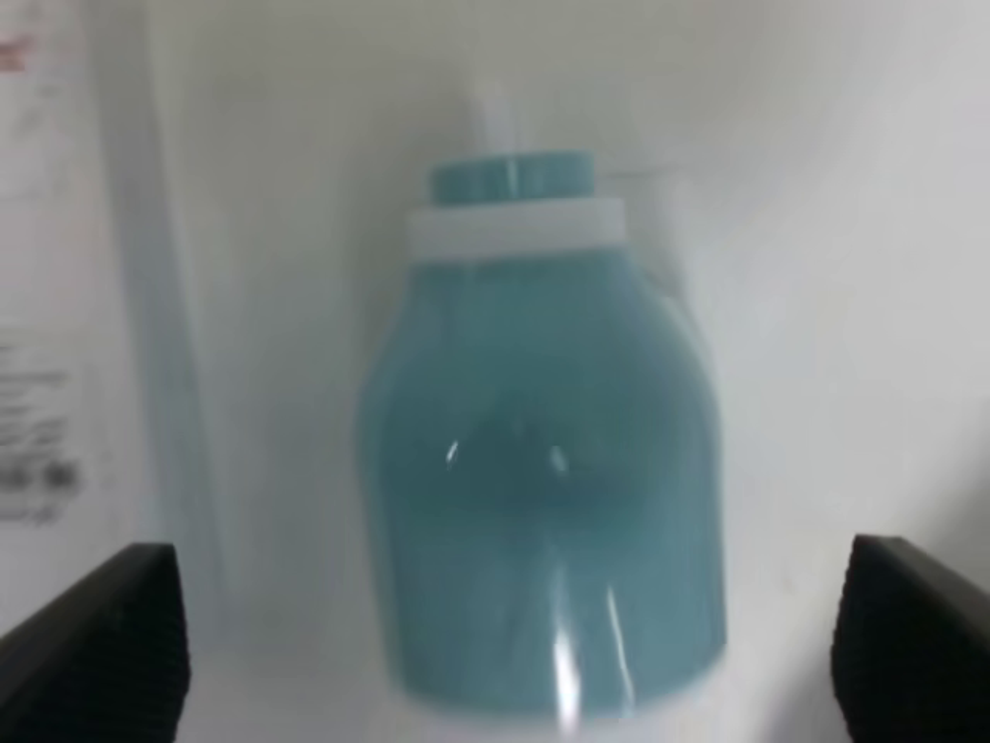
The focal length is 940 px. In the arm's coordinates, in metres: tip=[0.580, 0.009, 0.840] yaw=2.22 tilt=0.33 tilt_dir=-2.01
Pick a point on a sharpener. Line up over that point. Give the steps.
Sharpener: at (542, 463)
Spot straight below the gripper: (557, 468)
Gap right in the image ≈ -0.004 m
Gap up in the image ≈ 0.001 m
Image right, in the arm's axes = (cos(yaw), sin(yaw)) = (cos(2.22), sin(2.22)) = (-0.605, 0.797)
Image up, in the arm's axes = (-sin(yaw), cos(yaw)) = (-0.797, -0.605)
Move = gap right × image right + gap up × image up = -0.004 × (-0.605, 0.797) + 0.001 × (-0.797, -0.605) = (0.002, -0.004) m
New position = tip + move = (0.580, 0.009) + (0.002, -0.004) = (0.582, 0.005) m
Distance to move = √(0.002² + (-0.004)²) = 0.004 m
Lined up before moving (within 0.02 m)? 0.004 < 0.02, so yes
